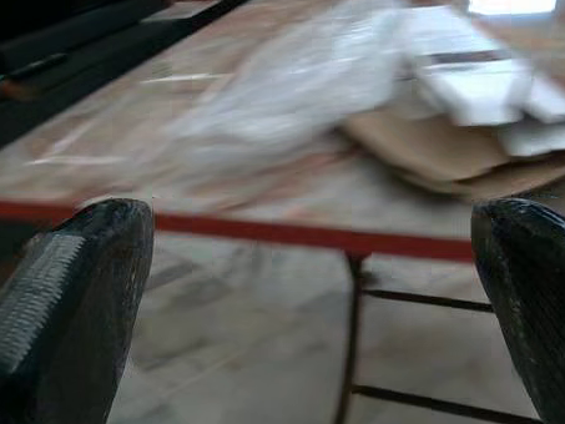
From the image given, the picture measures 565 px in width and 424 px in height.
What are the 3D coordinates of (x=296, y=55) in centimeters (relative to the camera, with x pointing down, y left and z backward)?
(-12.0, -1.0, -38.2)

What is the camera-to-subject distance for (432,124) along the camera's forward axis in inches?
12.71

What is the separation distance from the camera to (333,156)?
1.152 ft

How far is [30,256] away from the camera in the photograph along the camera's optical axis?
7.1cm

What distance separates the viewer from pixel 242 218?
30.5cm

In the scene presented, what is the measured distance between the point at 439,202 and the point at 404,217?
0.023 meters

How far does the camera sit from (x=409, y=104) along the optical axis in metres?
0.345

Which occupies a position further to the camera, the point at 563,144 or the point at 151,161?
the point at 151,161

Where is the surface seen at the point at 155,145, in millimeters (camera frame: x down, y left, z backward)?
(-54, 103, -404)

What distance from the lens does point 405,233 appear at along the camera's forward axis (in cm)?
27.3

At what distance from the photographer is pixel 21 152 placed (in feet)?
1.439

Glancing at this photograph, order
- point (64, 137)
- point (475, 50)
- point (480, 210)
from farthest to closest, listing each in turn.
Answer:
point (64, 137)
point (475, 50)
point (480, 210)

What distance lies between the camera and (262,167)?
0.351 metres

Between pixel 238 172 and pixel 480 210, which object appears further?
pixel 238 172

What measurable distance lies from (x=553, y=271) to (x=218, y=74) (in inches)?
20.61

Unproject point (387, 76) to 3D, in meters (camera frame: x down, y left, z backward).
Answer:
(-0.098, -0.075, -0.363)

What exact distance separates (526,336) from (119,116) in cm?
45.7

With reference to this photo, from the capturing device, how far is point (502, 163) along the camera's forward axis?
29.0 centimetres

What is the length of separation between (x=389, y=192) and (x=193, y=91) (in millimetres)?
280

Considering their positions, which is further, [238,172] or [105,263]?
[238,172]

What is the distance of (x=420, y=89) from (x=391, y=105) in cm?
3.6

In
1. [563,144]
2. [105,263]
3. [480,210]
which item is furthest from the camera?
[563,144]

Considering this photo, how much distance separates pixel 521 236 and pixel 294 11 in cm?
77.7
